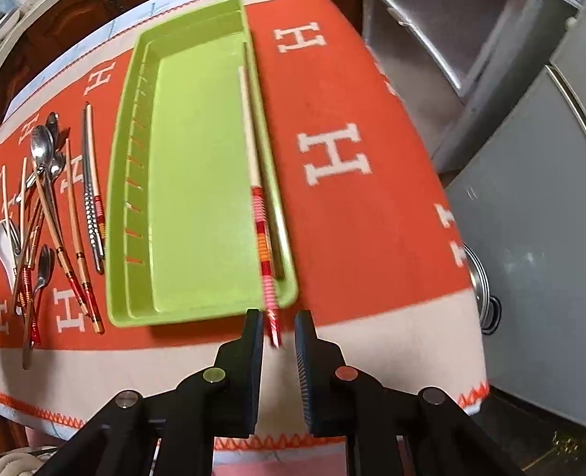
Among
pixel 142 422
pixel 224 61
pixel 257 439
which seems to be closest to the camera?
pixel 142 422

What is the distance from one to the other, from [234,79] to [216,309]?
20.8 cm

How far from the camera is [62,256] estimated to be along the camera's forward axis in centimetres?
20.8

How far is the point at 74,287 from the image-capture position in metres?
0.200

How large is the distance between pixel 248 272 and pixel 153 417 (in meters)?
0.132

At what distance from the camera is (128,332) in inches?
7.54

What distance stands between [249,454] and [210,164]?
0.222m

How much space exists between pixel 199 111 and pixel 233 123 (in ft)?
0.133

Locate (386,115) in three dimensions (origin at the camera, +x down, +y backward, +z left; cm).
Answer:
(-10.0, -20.9, -7.6)

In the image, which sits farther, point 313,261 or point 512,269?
point 512,269

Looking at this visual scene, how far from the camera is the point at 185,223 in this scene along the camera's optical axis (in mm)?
205

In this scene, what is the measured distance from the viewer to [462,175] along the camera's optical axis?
0.602m

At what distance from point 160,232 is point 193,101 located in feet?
0.422

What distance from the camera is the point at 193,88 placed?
23.9 centimetres

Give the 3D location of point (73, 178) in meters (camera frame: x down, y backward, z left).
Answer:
(-0.068, -0.238, 0.236)

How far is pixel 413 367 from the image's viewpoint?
0.540 ft

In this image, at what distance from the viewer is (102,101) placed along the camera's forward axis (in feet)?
0.856

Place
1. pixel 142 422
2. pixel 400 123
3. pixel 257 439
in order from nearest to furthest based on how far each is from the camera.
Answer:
pixel 142 422 < pixel 257 439 < pixel 400 123

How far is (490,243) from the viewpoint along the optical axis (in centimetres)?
52.8

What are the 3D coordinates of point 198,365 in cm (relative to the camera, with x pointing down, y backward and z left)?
(9.0, -18.0, 6.6)

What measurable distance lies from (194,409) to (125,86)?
0.259 metres

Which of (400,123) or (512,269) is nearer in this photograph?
(400,123)
